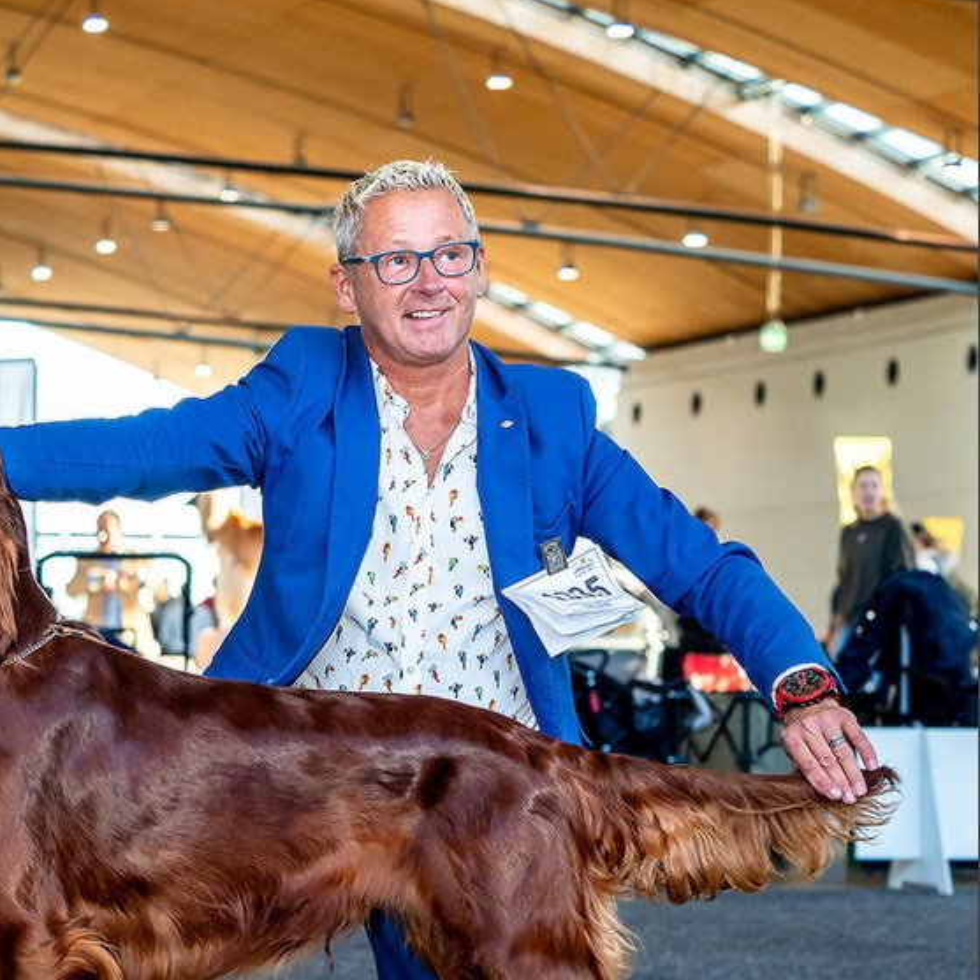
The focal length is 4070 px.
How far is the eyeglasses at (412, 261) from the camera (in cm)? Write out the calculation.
Endpoints: (342, 267), (481, 248)
True size ≈ 16.5 cm
Size in the image = √((481 − 342)² + (267 − 248)²) = 140 px
Depth = focal length × true size ÷ size in the image = 4070 × 16.5 ÷ 140 = 479.7 cm
